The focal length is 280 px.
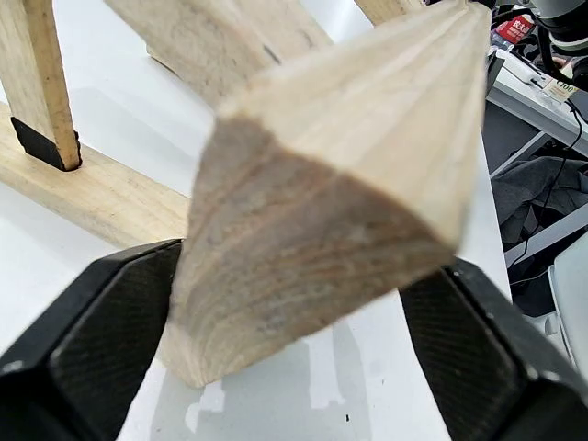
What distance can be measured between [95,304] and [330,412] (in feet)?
0.369

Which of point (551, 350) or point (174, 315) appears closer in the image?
point (551, 350)

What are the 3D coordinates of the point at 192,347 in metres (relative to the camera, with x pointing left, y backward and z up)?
(0.031, -0.086, -0.035)

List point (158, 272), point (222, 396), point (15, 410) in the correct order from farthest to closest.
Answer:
1. point (222, 396)
2. point (158, 272)
3. point (15, 410)

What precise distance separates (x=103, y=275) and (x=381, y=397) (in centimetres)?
13.4

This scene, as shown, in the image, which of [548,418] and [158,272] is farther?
[158,272]

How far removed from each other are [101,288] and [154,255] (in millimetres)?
16

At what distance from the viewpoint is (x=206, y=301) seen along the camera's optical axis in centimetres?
8.3

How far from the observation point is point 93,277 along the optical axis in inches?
2.45

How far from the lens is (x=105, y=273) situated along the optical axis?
2.48 inches

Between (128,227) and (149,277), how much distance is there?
3.6 cm

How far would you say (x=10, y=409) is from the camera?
0.169 feet

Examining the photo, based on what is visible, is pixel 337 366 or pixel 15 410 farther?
pixel 337 366

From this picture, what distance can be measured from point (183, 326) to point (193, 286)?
0.047 feet

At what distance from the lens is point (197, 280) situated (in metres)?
0.078

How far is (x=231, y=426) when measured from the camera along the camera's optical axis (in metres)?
0.113

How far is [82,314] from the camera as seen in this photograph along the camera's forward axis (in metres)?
0.057

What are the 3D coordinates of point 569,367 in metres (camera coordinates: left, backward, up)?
(-0.054, -0.054, -0.026)

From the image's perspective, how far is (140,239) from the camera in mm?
95

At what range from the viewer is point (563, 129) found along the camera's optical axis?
730 mm

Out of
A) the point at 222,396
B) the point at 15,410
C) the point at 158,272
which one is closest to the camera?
the point at 15,410

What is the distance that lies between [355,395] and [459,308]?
9.4 cm

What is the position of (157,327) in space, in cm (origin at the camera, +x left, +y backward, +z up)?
(3.8, -7.7, -2.6)
